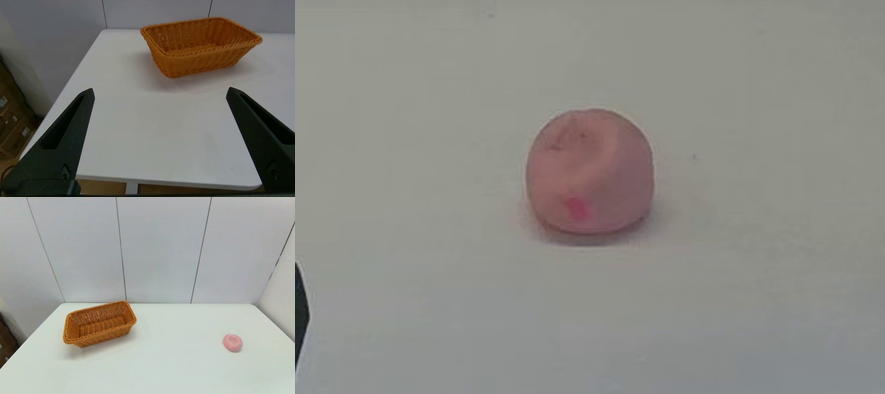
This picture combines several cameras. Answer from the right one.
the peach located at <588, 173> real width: 5.9cm
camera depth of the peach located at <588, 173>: 40.6cm
